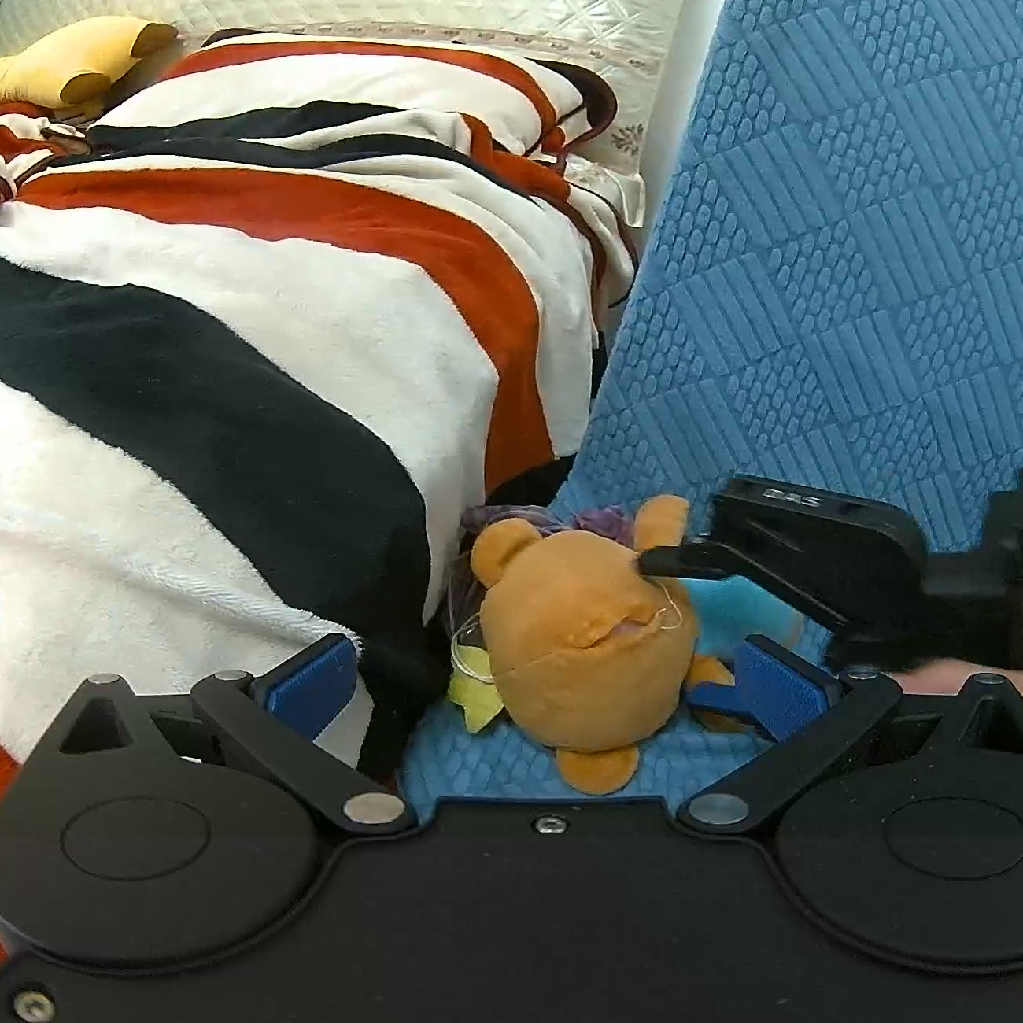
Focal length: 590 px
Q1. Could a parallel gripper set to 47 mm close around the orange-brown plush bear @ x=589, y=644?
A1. Nope

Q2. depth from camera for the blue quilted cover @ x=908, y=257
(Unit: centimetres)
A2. Approx. 30.2 cm

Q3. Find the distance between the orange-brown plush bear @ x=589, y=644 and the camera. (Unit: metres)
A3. Approx. 0.269 m

